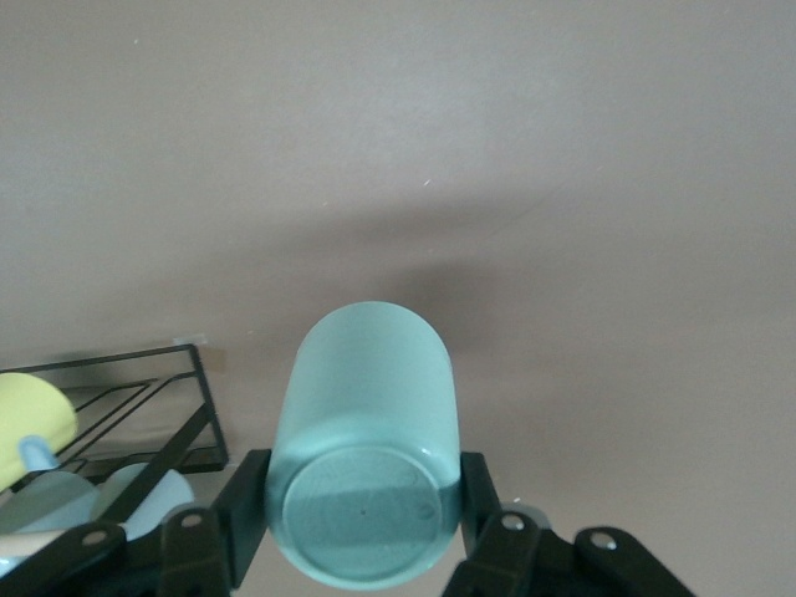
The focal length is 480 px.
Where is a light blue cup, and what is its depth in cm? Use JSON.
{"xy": [363, 472], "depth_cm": 12.7}
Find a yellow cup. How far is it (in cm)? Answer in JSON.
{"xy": [37, 416], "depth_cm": 35.4}
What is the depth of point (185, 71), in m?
0.380
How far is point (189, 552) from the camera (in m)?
0.099
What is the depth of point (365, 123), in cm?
38.8
